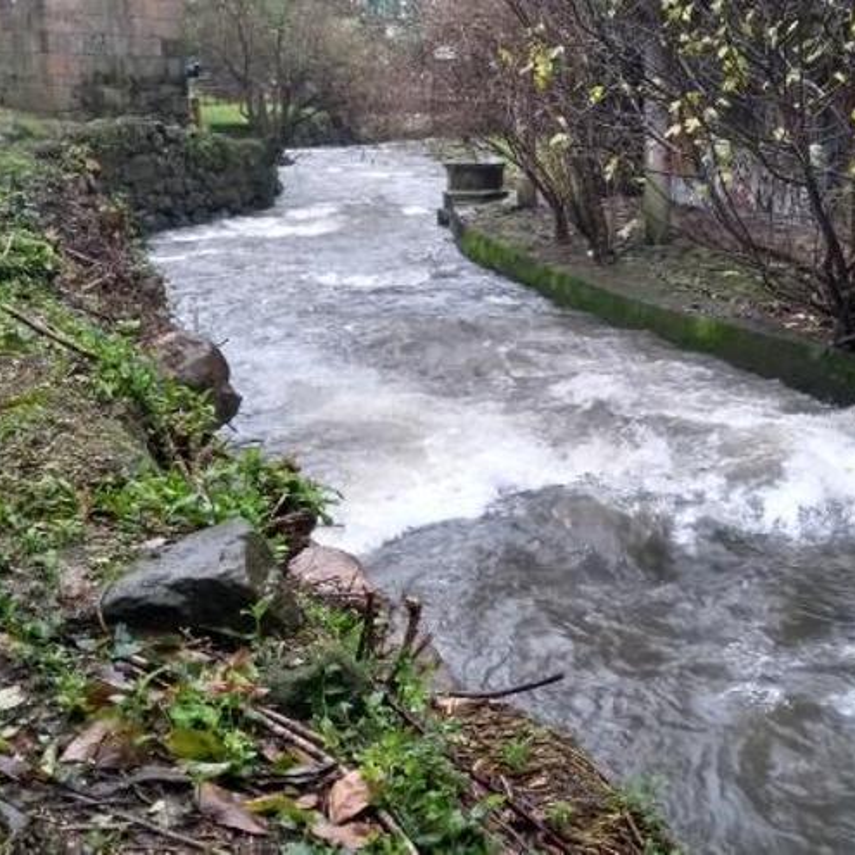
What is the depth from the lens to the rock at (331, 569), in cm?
437.9
